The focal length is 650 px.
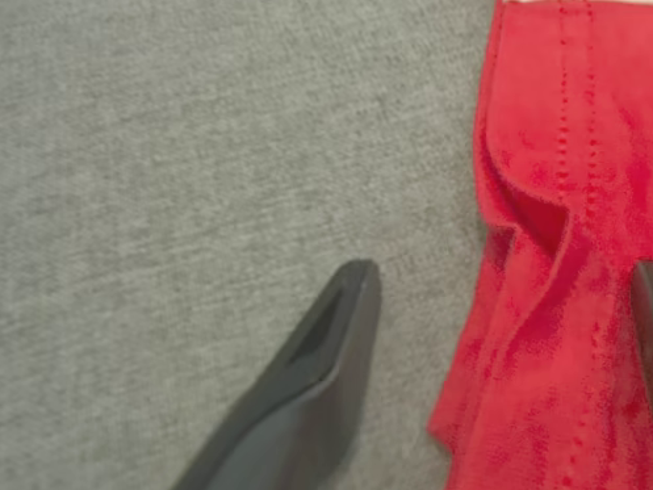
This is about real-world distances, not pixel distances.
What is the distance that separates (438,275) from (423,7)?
0.210 ft

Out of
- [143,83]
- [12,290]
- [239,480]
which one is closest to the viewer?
[239,480]

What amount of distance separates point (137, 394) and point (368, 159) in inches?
1.97

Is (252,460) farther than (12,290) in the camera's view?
No

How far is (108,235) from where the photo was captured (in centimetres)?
11.0

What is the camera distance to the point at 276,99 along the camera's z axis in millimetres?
121

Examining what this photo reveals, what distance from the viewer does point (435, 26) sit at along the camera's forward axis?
128mm

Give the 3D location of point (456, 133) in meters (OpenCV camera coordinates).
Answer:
(0.023, -0.020, 0.111)

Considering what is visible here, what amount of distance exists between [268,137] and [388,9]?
4.0cm

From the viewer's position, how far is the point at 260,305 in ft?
0.32

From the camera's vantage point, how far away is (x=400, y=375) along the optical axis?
0.09 meters

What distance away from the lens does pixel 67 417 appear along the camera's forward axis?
0.309 feet

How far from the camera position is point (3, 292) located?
0.352 feet

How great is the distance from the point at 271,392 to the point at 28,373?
0.04 m

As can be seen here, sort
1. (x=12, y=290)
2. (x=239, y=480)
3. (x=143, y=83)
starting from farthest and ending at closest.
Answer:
(x=143, y=83)
(x=12, y=290)
(x=239, y=480)

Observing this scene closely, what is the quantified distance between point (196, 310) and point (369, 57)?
2.30 inches

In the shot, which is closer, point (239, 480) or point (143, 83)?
point (239, 480)

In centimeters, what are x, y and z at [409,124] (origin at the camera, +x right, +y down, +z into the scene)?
(1.5, -2.2, 11.4)

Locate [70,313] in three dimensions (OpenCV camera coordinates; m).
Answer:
(-0.036, 0.010, 0.103)

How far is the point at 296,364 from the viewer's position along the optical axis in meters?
0.08

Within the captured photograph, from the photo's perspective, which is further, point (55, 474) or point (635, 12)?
point (635, 12)

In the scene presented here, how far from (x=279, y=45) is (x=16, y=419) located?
0.08 meters

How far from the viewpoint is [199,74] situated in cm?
12.8
